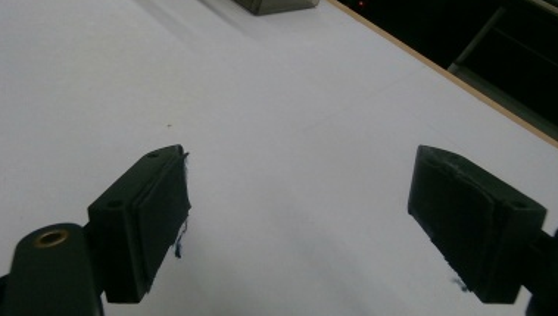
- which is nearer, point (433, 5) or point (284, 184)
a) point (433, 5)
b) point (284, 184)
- b)
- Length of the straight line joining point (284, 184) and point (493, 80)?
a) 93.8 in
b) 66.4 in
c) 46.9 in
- b)
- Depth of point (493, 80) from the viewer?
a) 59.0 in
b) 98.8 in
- a)
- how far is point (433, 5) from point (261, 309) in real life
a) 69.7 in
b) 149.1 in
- a)
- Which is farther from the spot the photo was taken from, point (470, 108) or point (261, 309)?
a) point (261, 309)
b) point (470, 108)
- b)
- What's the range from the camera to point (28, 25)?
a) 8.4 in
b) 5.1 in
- a)
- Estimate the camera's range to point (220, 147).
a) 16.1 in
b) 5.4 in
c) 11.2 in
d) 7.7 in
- d)
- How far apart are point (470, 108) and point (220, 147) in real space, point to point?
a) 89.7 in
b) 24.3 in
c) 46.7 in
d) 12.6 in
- d)
